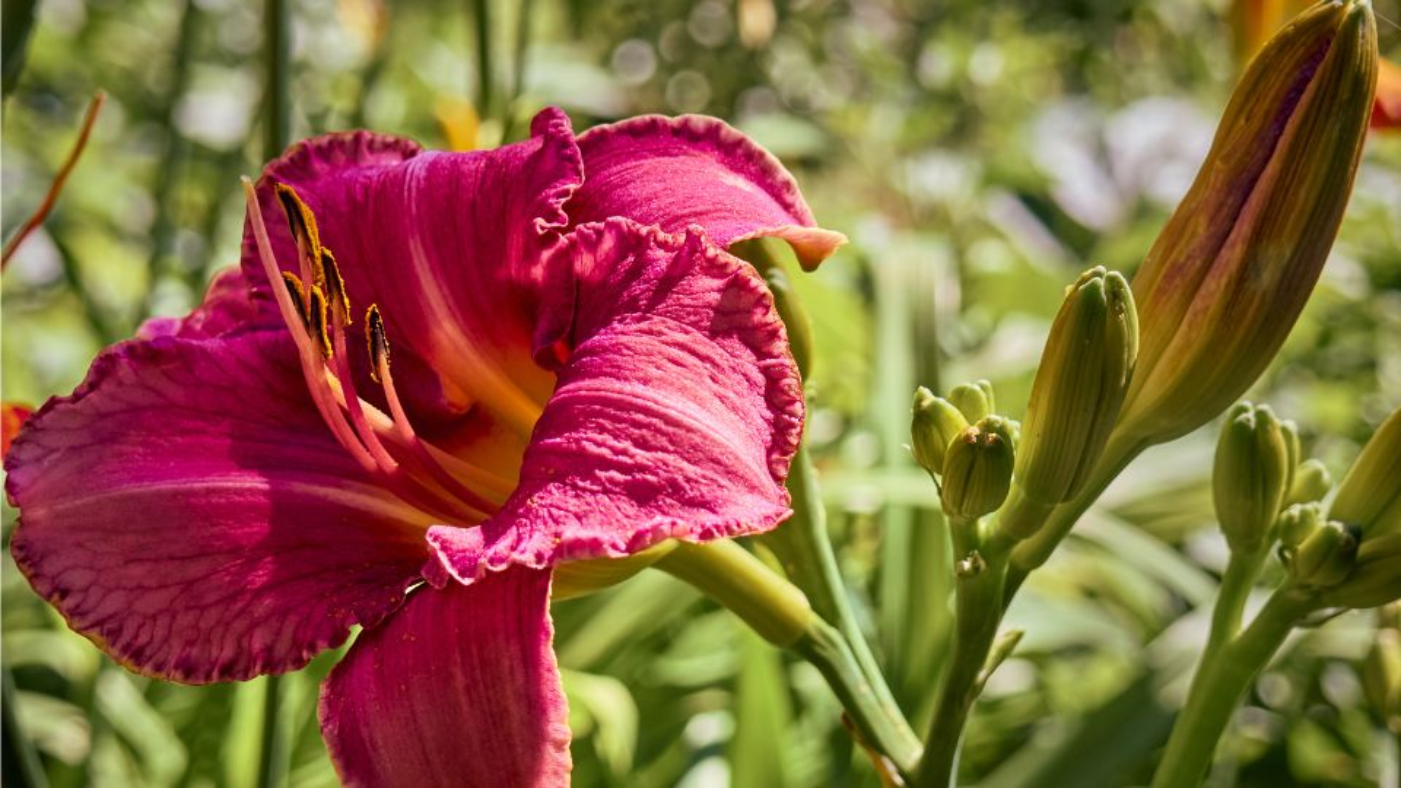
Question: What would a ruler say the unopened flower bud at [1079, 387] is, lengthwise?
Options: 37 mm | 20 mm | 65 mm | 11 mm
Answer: 37 mm

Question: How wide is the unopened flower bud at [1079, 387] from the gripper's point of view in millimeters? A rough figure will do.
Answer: 14 mm

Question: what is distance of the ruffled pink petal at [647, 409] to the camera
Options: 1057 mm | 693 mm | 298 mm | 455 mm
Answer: 298 mm

